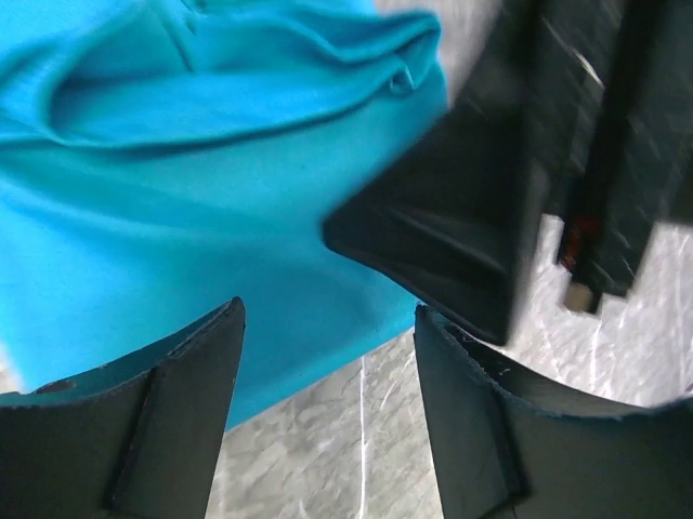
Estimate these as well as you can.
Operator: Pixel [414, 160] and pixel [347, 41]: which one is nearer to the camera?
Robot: Pixel [414, 160]
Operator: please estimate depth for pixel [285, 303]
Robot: Approximately 7.8 inches
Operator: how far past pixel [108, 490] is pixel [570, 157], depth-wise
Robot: Approximately 0.9 inches
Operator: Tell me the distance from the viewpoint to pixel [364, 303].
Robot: Approximately 8.6 inches
